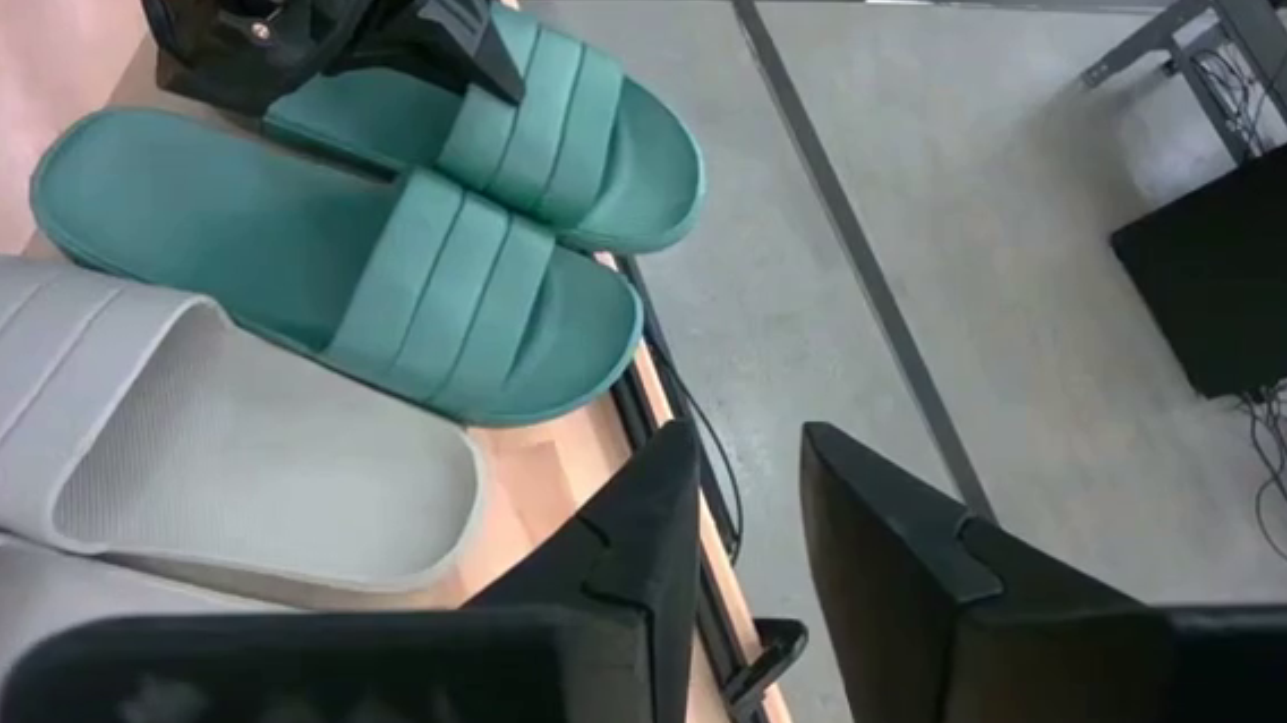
**Which direction, right or left, in the image should the outer teal slide at (411, 284) be carried to place it onto the grey slide at (189, 456)?**
left

**Does a tool sliding straight from the outer teal slide at (411, 284) to the grey slide at (189, 456) move toward the image's left edge?**
yes

